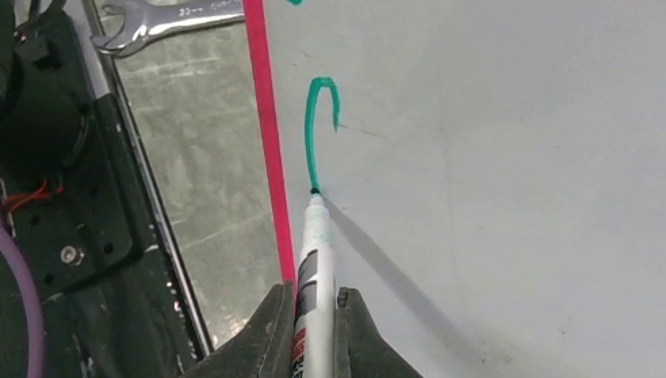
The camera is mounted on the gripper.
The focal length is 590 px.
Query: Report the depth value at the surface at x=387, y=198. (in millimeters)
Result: 183 millimeters
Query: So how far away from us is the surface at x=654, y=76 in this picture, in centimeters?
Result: 13.3 centimeters
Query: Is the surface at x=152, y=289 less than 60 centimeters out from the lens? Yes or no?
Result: yes
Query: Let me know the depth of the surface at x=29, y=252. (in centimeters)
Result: 34.4 centimeters
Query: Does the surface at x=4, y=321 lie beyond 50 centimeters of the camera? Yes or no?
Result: no
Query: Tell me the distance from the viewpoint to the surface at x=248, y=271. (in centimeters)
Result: 32.1 centimeters
